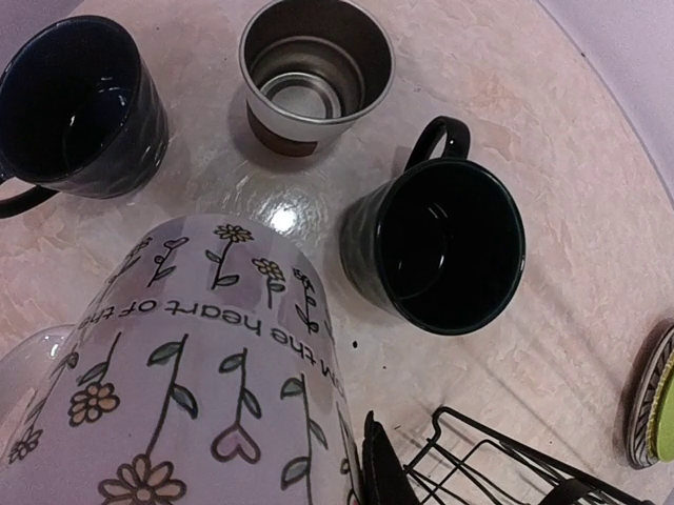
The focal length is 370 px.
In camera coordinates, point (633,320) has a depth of 33 cm.
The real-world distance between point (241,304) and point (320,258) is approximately 16 cm.
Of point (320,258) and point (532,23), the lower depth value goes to point (320,258).
